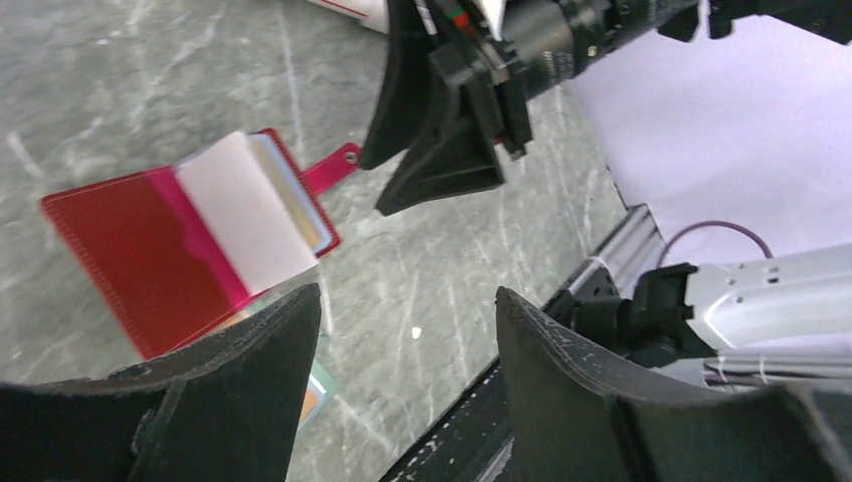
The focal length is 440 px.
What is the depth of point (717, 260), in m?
0.656
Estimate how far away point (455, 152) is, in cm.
24.1
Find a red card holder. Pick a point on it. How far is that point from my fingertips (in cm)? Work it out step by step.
Where the fingertips would meet: at (407, 294), depth ≈ 14.9 cm
Red card holder: at (134, 233), depth ≈ 24.8 cm
Ahead = object depth − fingertip depth = 24.8 − 14.9 = 9.9 cm
Right of the fingertips ≈ -16.2 cm
Down from the fingertips ≈ -2.3 cm
Straight-line distance = √(ahead² + right² + down²) = √(9.9² + (-16.2)² + (-2.3)²) = 19.1 cm
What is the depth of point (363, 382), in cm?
33.9
